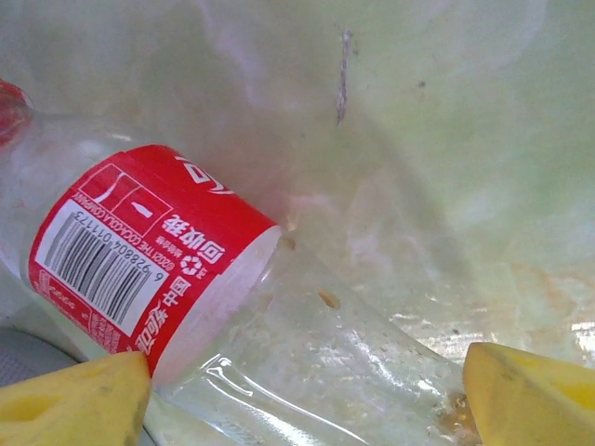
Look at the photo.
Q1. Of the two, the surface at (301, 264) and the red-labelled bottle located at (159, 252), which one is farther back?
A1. The surface at (301, 264)

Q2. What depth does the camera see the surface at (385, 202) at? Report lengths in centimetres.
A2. 12.0 cm

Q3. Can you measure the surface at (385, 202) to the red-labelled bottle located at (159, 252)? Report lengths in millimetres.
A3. 72 mm

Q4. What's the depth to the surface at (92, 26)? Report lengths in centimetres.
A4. 13.9 cm

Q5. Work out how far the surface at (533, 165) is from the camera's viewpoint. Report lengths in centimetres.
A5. 10.2 cm

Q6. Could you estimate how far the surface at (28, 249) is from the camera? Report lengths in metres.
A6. 0.112 m

